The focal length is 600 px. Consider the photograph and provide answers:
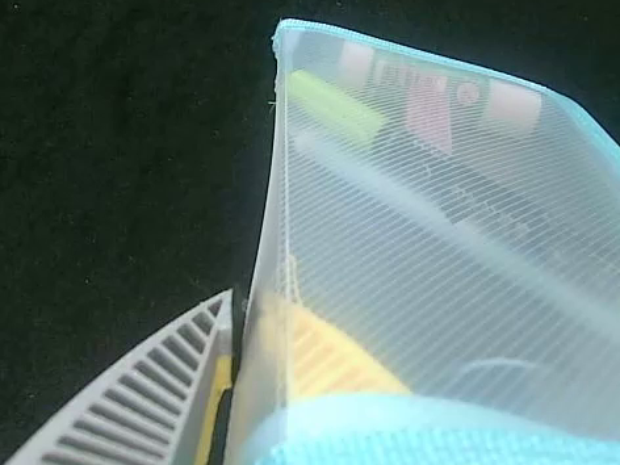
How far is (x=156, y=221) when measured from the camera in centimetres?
23.4

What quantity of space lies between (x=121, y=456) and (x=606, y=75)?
26.3 centimetres

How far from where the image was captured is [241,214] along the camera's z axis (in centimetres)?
23.8

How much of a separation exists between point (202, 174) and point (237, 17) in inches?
2.60

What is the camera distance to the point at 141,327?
23.0cm

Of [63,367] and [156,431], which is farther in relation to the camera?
[63,367]

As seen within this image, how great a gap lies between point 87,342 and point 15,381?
0.029m

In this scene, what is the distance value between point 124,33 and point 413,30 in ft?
0.390

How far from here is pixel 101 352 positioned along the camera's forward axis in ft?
0.745

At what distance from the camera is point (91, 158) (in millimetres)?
232

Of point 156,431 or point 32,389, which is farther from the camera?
point 32,389

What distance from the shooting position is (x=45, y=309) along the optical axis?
0.741 feet

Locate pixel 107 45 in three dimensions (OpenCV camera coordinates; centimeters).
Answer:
(-8.0, -7.4, 23.5)

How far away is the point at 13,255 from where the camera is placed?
0.225 m

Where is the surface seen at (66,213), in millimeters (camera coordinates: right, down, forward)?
(-94, -7, 229)

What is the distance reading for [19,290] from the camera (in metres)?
0.225

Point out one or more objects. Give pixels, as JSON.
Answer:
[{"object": "mesh pouch", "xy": [460, 275]}]

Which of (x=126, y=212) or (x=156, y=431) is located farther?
(x=126, y=212)
